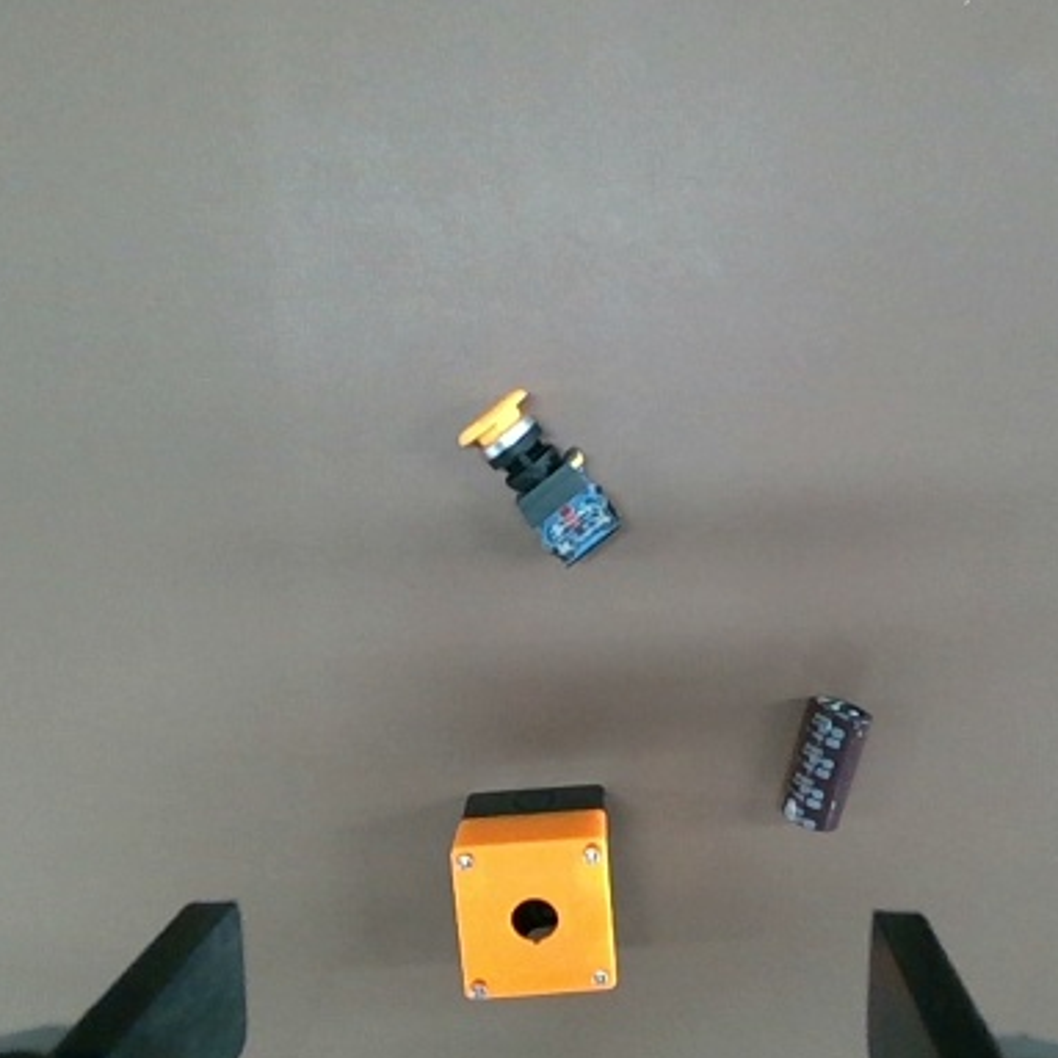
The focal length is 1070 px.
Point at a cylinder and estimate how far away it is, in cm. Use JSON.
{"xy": [824, 761], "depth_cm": 52.7}
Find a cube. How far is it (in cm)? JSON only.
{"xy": [534, 896], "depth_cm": 49.4}
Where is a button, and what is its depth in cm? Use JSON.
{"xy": [542, 487], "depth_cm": 49.3}
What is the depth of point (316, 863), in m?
0.554
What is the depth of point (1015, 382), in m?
0.520
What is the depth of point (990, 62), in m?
0.492
